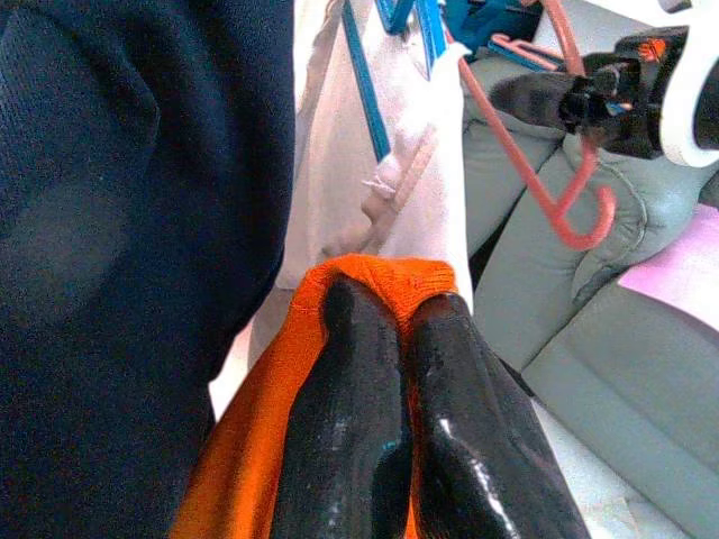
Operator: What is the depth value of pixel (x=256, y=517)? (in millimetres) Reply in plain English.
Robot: The camera sees pixel (x=256, y=517) at a depth of 91 millimetres.
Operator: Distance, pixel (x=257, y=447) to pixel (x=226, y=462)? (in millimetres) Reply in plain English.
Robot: Between pixel (x=257, y=447) and pixel (x=226, y=462), the distance is 14 millimetres.
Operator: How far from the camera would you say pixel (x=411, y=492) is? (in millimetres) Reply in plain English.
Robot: The camera is separated from pixel (x=411, y=492) by 62 millimetres.
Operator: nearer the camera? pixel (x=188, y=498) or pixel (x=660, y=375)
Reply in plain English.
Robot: Looking at pixel (x=188, y=498) and pixel (x=660, y=375), what sits nearer the lens is pixel (x=188, y=498).
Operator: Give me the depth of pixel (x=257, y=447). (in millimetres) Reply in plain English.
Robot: Pixel (x=257, y=447) lies at roughly 98 millimetres from the camera.
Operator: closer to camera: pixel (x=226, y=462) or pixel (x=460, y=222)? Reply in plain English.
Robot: Of pixel (x=226, y=462) and pixel (x=460, y=222), nearest the camera position is pixel (x=226, y=462).
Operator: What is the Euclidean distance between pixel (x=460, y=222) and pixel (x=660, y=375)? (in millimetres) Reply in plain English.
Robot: A string stretched from pixel (x=460, y=222) to pixel (x=660, y=375) would measure 759 millimetres.
